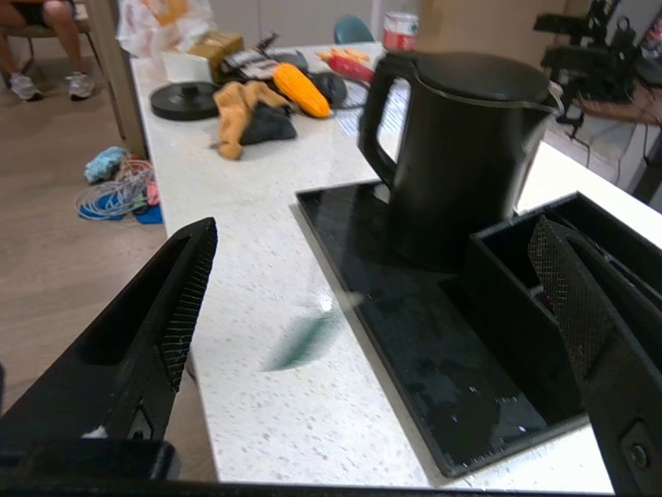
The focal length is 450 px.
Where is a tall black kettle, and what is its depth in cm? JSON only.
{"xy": [463, 151], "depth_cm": 42.0}
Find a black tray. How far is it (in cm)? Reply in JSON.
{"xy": [414, 332], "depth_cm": 43.1}
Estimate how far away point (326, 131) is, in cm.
80.8
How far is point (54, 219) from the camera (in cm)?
207.2
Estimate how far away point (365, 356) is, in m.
0.414
